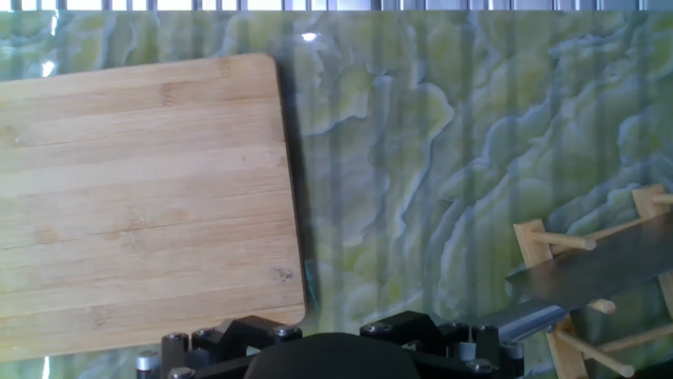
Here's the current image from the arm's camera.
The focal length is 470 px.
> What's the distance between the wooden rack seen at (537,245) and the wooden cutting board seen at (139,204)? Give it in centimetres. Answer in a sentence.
The estimated distance from the wooden cutting board seen at (139,204) to the wooden rack seen at (537,245) is 34.2 cm.
